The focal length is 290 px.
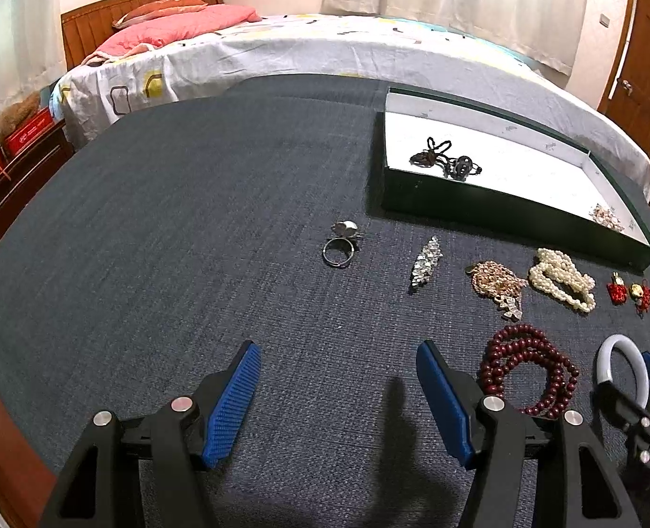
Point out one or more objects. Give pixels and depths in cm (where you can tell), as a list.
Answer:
- silver brooch (427, 263): 16.8 cm
- ring (345, 226)
- pearl strand (562, 280)
- dark red bead bracelet (524, 334)
- bed (292, 48): 50.9 cm
- rose-gold chain (496, 280)

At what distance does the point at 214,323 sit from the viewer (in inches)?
5.88

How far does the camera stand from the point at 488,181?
0.794ft

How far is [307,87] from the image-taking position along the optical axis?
42.5cm

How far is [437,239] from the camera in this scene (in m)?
0.191

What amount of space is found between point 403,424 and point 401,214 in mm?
143

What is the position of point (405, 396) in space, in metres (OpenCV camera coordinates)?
(0.038, 0.063, 0.126)

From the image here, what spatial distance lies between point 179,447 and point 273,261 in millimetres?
130

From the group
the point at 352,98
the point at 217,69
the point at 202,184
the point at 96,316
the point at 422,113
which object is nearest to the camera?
the point at 96,316

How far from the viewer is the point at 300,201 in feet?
0.696

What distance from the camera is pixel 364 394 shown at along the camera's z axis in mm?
127

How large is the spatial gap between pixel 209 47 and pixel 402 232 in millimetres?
705

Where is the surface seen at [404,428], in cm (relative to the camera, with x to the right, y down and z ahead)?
(3.6, 7.6, 11.5)

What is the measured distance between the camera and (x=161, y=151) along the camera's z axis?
276mm

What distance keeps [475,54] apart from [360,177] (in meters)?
0.669

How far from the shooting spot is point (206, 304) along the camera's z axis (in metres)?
0.156

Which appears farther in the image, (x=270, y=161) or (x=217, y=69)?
(x=217, y=69)

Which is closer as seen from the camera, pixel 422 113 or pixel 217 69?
pixel 422 113
